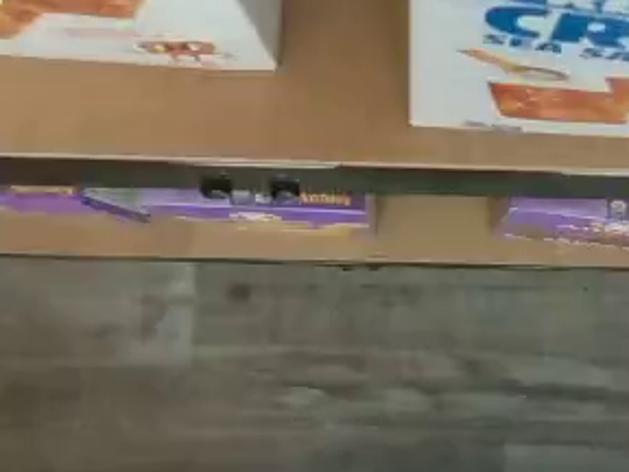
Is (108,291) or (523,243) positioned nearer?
(523,243)

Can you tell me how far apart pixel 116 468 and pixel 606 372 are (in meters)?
0.391

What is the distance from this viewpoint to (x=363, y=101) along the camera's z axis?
0.331m

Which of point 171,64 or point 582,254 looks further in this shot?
point 582,254

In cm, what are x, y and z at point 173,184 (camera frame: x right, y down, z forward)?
(-4.2, -1.5, 39.1)

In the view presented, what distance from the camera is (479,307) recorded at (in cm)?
104.0

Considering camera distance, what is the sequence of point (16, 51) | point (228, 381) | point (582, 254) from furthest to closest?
point (228, 381), point (582, 254), point (16, 51)

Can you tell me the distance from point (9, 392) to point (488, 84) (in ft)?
2.844

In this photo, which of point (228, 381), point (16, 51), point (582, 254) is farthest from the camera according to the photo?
point (228, 381)

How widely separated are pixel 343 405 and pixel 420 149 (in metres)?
0.732

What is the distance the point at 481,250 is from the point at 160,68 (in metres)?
0.662

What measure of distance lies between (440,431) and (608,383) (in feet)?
0.448

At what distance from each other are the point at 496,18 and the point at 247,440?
87.1 centimetres

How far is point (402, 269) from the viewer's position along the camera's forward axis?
1047 millimetres

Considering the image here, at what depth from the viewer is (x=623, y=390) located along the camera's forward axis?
1.026 meters

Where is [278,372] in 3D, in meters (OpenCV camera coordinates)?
(-0.028, 0.108, 1.052)

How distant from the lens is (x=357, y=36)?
1.087 ft

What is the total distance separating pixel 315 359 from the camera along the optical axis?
1.050m

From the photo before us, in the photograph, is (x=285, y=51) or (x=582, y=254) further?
(x=582, y=254)

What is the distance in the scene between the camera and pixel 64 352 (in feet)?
3.504

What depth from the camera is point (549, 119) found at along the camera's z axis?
301 mm

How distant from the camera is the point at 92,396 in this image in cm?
106.4

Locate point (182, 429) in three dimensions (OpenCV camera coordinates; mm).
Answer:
(-104, 152, 1056)
